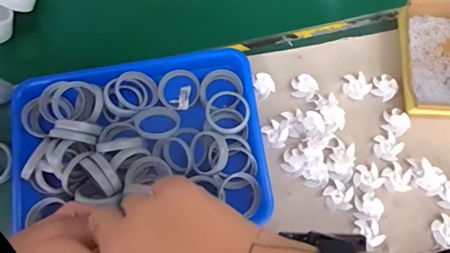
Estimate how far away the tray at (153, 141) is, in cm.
52.4
